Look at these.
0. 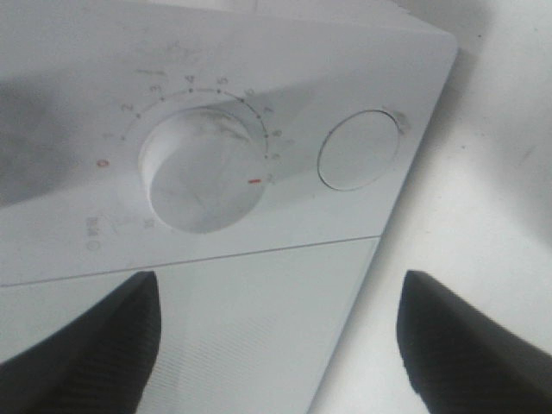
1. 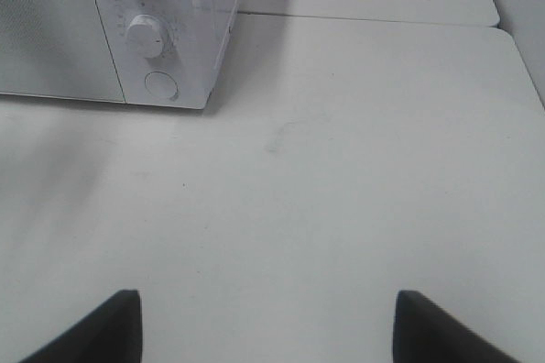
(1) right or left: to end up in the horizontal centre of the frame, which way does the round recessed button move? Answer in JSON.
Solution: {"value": "right"}
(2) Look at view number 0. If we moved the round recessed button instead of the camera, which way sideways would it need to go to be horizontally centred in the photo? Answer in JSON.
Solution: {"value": "left"}
